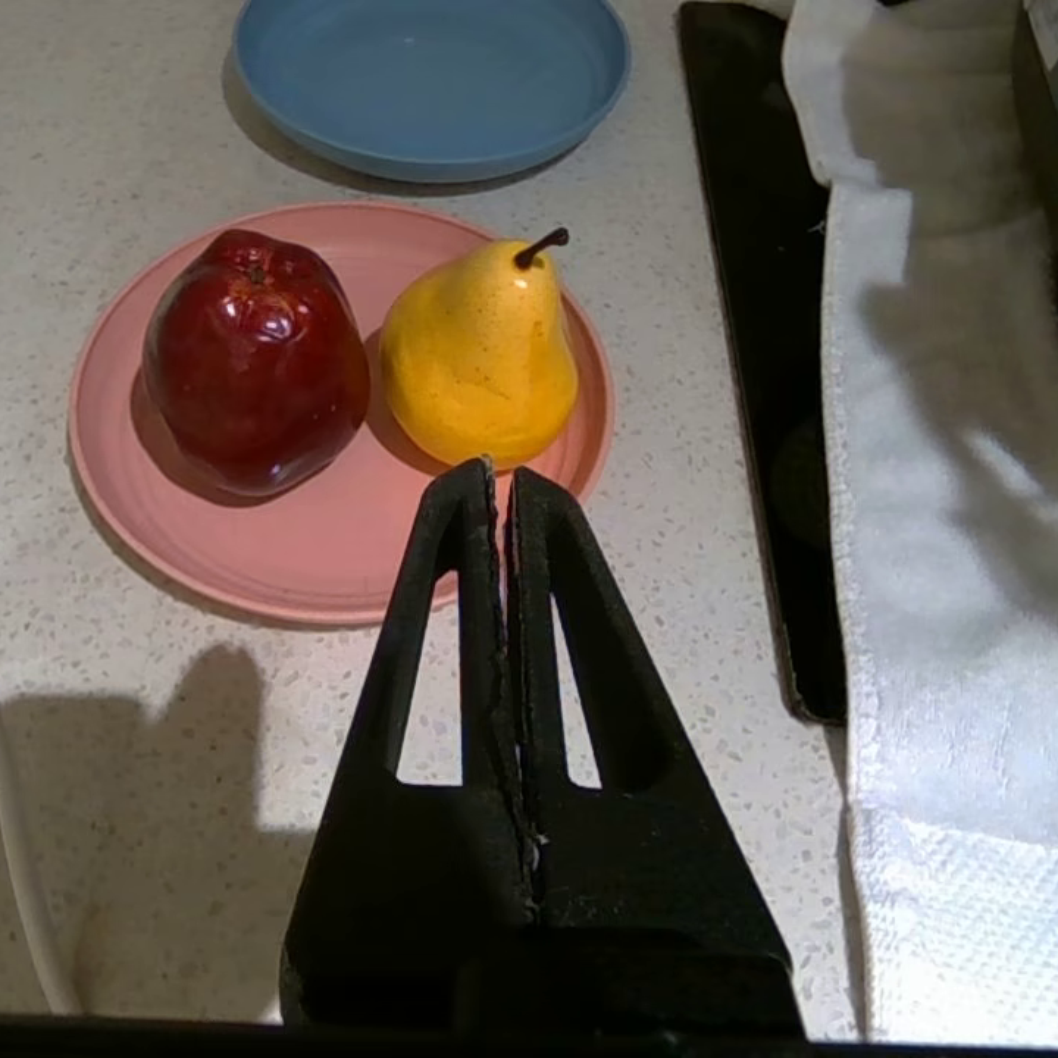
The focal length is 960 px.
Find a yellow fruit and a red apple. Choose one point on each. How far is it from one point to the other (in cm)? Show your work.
Yellow fruit: at (473, 340), depth ~ 30.6 cm
Red apple: at (252, 340), depth ~ 28.5 cm
Difference in the image plane ~ 6.8 cm
Depth difference = 30.6 - 28.5 = 2.1 cm
Total distance = sqrt(difference in the image plane**2 + depth difference**2) = sqrt(6.8**2 + 2.1**2) = 7.1 cm
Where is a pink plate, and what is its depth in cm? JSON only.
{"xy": [291, 556], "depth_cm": 33.5}
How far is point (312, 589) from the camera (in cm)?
32.9
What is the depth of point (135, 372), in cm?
36.5
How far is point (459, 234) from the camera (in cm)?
41.0
